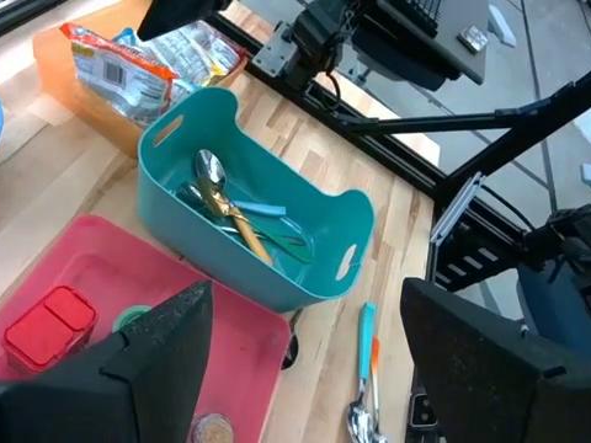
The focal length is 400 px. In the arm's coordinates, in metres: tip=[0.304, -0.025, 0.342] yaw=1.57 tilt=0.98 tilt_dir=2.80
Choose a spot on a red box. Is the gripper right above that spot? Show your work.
Red box: at (49, 334)
Going straight down, the gripper lands at: (121, 419)
Gap right in the image ≈ -0.076 m
Gap up in the image ≈ 0.051 m
Image right, in the arm's axes = (cos(yaw), sin(yaw)) = (cos(1.57), sin(1.57)) = (0.001, 1.000)
Image up, in the arm's axes = (-sin(yaw), cos(yaw)) = (-1.000, 0.001)
Move = gap right · image right + gap up · image up = -0.076 · (0.001, 1.000) + 0.051 · (-1.000, 0.001) = (-0.051, -0.076) m
Target = tip + move = (0.304, -0.025) + (-0.051, -0.076) = (0.253, -0.101) m
Distance to move = √((-0.051)² + (-0.076)²) = 0.092 m
Lined up (within 0.02 m)? 0.092 ≥ 0.02, so no
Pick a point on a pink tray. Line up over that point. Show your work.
Pink tray: at (123, 275)
Going straight down, the gripper lands at: (121, 419)
Gap right in the image ≈ -0.024 m
Gap up in the image ≈ 0.147 m
Image right, in the arm's axes = (cos(yaw), sin(yaw)) = (cos(1.57), sin(1.57)) = (0.001, 1.000)
Image up, in the arm's axes = (-sin(yaw), cos(yaw)) = (-1.000, 0.001)
Move = gap right · image right + gap up · image up = -0.024 · (0.001, 1.000) + 0.147 · (-1.000, 0.001) = (-0.147, -0.024) m
Target = tip + move = (0.304, -0.025) + (-0.147, -0.024) = (0.157, -0.049) m
Distance to move = √((-0.147)² + (-0.024)²) = 0.149 m
Lined up before moving (within 0.02 m)? 0.149 ≥ 0.02, so no
